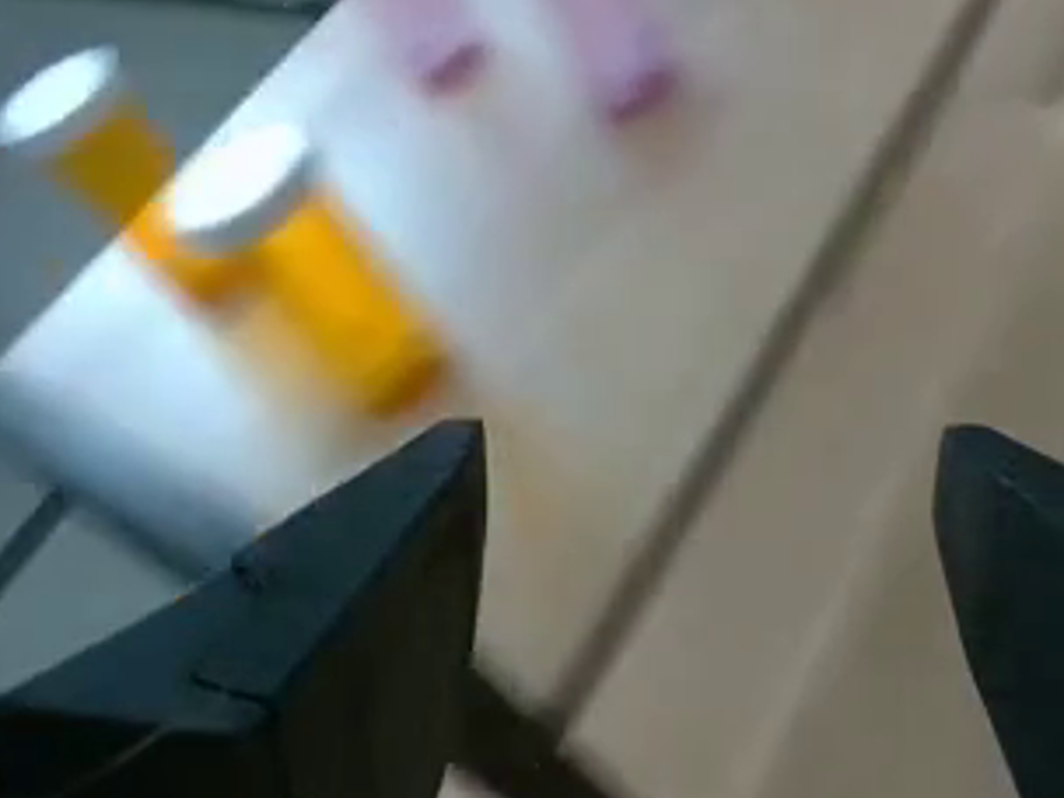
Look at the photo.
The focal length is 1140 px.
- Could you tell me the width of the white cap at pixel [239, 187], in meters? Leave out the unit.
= 0.027
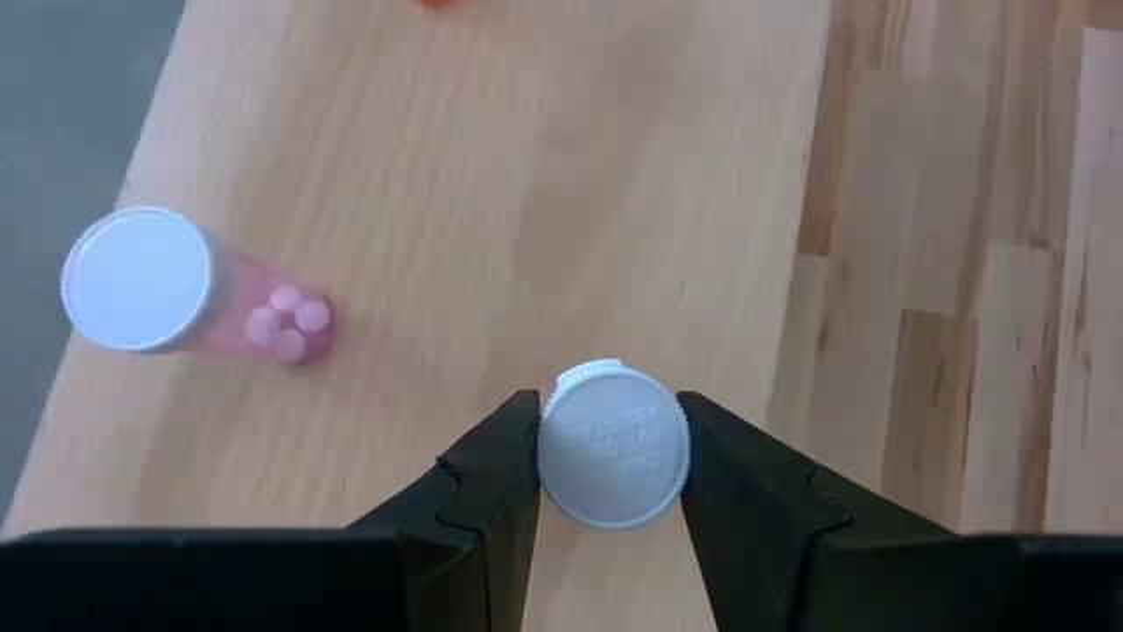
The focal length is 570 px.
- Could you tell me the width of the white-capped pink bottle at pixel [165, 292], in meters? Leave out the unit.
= 0.021
